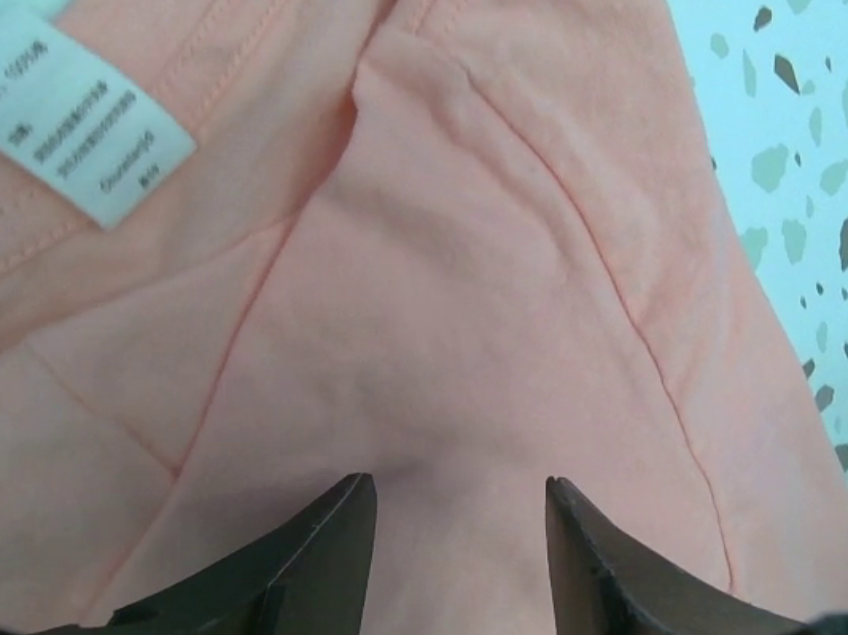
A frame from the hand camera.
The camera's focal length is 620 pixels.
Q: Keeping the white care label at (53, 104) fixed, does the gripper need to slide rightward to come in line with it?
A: nope
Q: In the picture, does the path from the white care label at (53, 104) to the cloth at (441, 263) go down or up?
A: down
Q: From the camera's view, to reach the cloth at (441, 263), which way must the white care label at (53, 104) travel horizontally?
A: right
